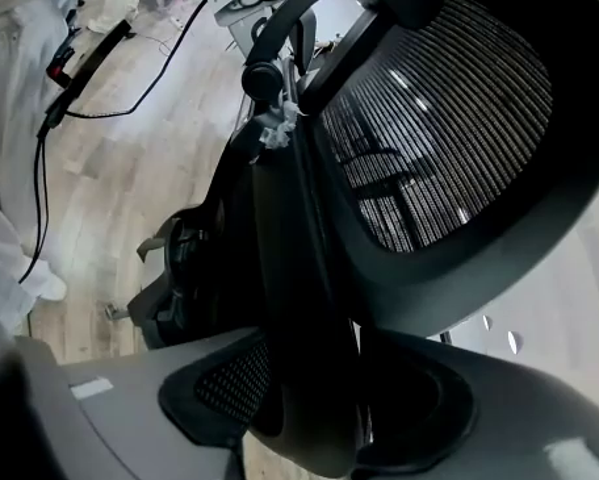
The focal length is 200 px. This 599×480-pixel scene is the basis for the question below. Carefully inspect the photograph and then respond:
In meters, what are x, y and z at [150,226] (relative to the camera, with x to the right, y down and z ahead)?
(-0.780, -0.064, 0.911)

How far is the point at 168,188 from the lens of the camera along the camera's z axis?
1057mm

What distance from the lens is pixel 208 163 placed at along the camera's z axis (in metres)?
1.37

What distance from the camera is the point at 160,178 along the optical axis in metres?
1.03

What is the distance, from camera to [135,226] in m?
0.85

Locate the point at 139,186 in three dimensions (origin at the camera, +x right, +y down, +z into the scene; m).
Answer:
(-0.876, -0.286, 0.910)

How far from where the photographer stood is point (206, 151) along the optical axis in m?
1.39

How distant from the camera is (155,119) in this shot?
3.529ft

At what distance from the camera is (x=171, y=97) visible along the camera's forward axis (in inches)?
48.04

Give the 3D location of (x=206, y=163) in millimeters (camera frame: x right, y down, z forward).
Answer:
(-696, -562, 1359)

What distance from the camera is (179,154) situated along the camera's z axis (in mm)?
1181

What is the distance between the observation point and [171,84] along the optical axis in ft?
4.07
